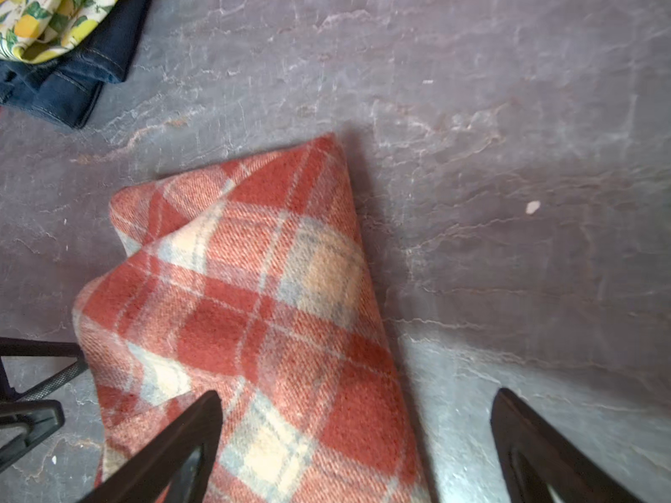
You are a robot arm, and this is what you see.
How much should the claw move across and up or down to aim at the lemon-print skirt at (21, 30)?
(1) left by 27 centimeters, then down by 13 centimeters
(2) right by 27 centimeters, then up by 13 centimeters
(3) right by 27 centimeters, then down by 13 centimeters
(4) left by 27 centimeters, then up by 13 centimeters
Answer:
4
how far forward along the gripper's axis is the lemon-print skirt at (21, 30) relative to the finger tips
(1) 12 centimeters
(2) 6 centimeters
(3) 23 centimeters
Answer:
3
